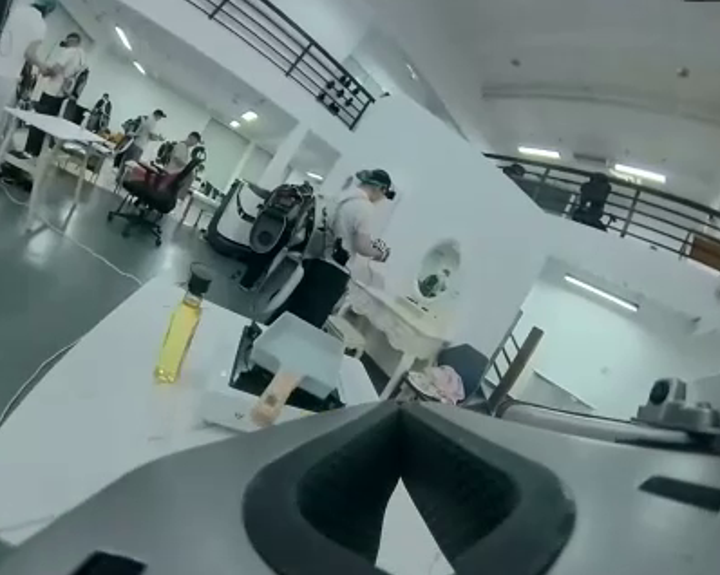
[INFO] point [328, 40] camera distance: 3711 mm
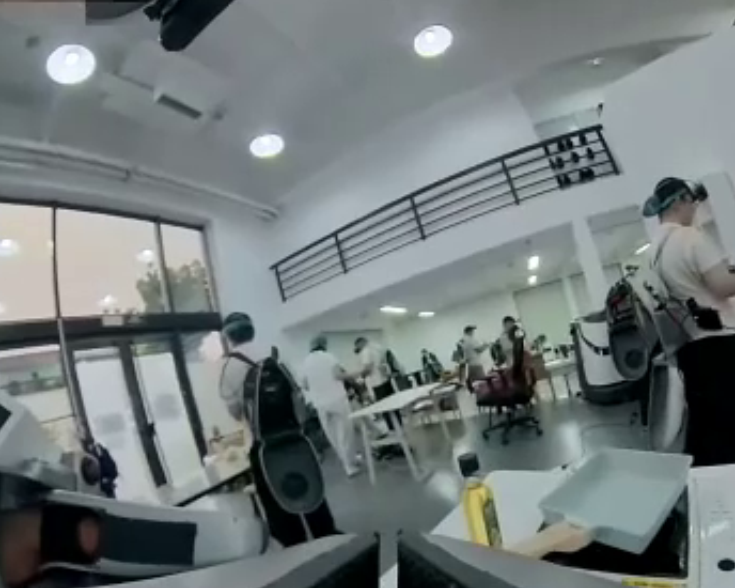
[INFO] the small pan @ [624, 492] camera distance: 343 mm
